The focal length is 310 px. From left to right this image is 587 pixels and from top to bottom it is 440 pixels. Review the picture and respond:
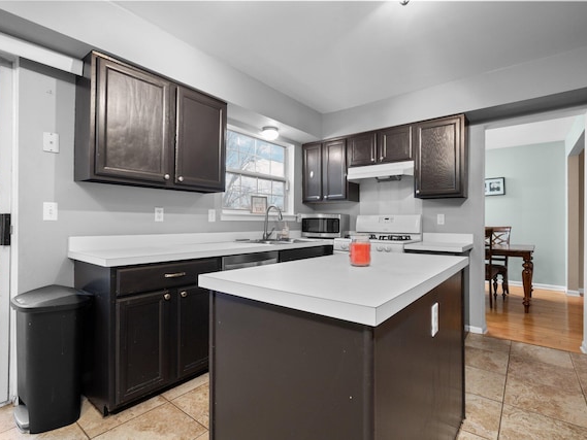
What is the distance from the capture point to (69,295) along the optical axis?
71.7 inches

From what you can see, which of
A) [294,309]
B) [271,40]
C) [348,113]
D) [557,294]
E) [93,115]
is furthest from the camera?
[557,294]

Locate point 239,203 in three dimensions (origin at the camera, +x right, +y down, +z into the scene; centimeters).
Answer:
(-60, -19, 354)

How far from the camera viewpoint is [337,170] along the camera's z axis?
12.9 feet

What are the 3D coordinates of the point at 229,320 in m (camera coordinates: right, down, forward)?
(-0.23, 0.36, 1.12)

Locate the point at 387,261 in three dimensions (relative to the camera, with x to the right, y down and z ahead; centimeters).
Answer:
(48, 21, 155)

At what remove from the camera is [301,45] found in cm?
255

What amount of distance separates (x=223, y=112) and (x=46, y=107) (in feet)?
4.11

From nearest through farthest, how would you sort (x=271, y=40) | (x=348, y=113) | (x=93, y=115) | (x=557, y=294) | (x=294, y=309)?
(x=294, y=309) → (x=93, y=115) → (x=271, y=40) → (x=348, y=113) → (x=557, y=294)

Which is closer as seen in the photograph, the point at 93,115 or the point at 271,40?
the point at 93,115

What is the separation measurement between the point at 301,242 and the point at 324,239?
1.89 ft

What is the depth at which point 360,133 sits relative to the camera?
376 centimetres

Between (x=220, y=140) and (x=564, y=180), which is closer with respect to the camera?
(x=220, y=140)

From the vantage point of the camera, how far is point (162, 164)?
2389 mm

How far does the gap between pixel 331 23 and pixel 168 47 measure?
126 cm

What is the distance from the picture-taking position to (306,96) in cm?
359

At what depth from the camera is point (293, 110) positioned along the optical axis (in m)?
3.64

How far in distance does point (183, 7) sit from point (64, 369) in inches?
92.8

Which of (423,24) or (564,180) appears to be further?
(564,180)

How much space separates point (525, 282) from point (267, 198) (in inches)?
138

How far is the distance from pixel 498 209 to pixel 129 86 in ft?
19.9

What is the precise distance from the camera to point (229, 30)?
239 centimetres

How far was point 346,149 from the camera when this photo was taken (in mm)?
3883
